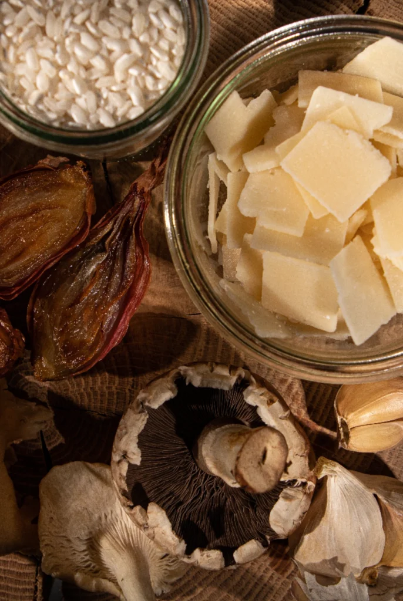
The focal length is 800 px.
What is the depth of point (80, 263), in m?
0.232
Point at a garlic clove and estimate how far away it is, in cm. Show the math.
Location: (340, 526)
Edges: (333, 576), (345, 468)
Apparent size = √((345 − 333)² + (576 − 468)²) = 109 px
Physical size ≈ 3.2 cm
Distance from the camera = focal length × physical size ÷ apparent size = 800 × 3.2 ÷ 109 = 23.5 cm
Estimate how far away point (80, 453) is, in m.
0.251
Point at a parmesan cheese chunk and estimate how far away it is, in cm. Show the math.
Location: (337, 168)
Edges: (295, 147), (377, 188)
Apparent size = √((377 − 295)² + (188 − 147)²) = 92 px
Physical size ≈ 2.2 cm
Distance from the camera = focal length × physical size ÷ apparent size = 800 × 2.2 ÷ 92 = 19.1 cm
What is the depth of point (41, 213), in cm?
22.8
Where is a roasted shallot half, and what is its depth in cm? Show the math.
Location: (94, 289)
Edges: (44, 379), (163, 159)
Apparent size = √((163 − 44)² + (379 − 159)²) = 250 px
Physical size ≈ 7.2 cm
Distance from the camera = focal length × physical size ÷ apparent size = 800 × 7.2 ÷ 250 = 23.0 cm
